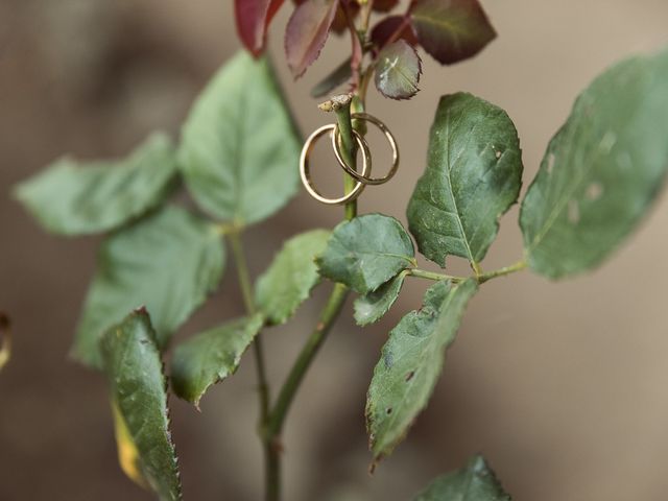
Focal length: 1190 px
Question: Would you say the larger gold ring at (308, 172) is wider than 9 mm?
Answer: Yes

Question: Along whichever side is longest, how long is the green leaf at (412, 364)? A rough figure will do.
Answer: The real-world length of the green leaf at (412, 364) comes to approximately 48 mm.

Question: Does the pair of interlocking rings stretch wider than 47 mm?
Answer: No

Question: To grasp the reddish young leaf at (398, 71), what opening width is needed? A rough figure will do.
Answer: The real-world width of the reddish young leaf at (398, 71) is close to 11 mm.

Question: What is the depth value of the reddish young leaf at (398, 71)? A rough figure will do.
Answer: The distance between the lens and the reddish young leaf at (398, 71) is 296 mm.

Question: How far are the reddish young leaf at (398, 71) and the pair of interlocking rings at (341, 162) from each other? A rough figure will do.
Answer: The direct distance between the reddish young leaf at (398, 71) and the pair of interlocking rings at (341, 162) works out to 27 mm.

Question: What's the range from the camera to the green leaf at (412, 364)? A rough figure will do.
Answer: Measured from the camera, the green leaf at (412, 364) is 280 mm away.

